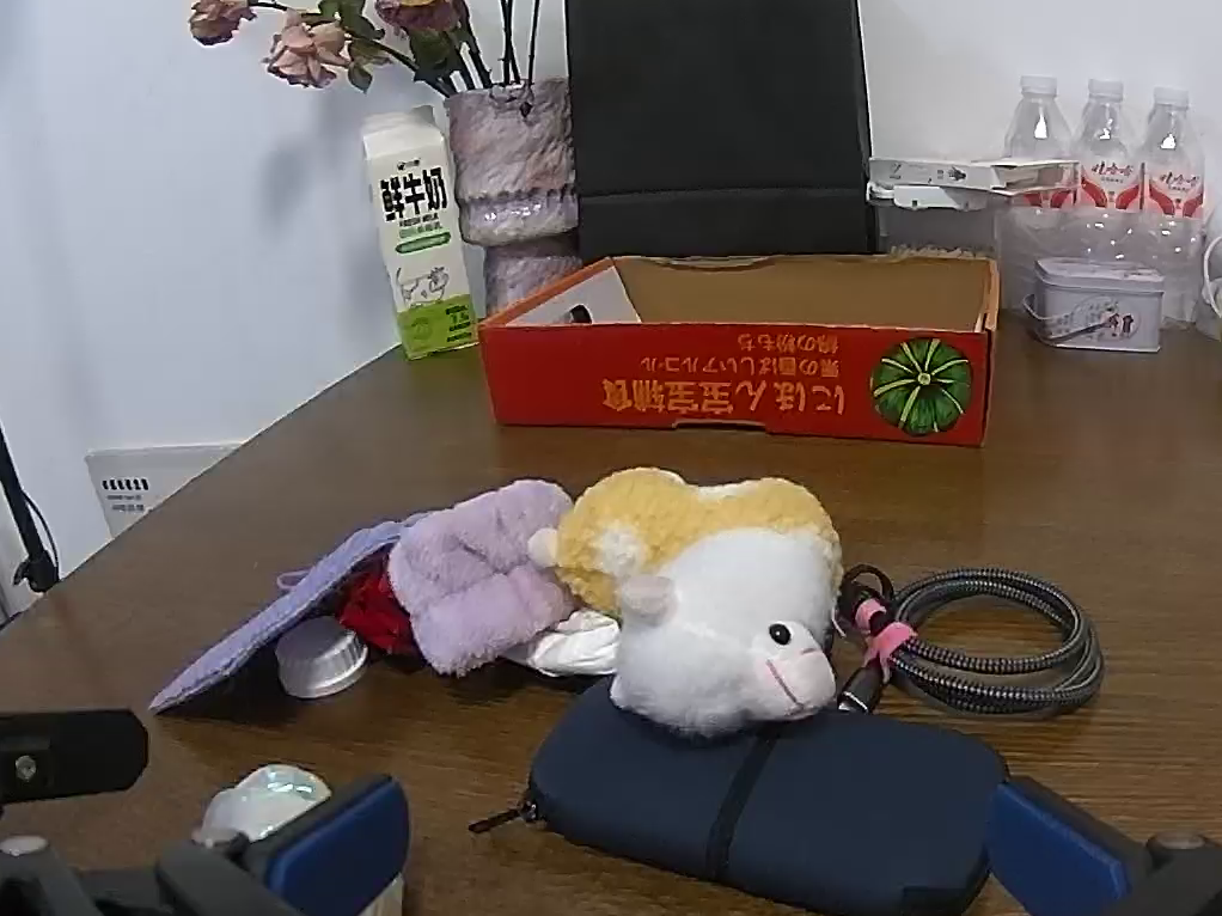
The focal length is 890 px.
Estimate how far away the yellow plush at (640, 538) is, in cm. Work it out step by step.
Physical size ≈ 10.6 cm
Opposite edges: (532, 553), (826, 515)
Size in pixels = √((826 − 532)² + (553 − 515)²) = 296 px
Depth = focal length × physical size / size in pixels = 890 × 10.6 / 296 = 31.9 cm
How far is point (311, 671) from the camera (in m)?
0.34
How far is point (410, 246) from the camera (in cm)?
73.0
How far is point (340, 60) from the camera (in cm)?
61.6
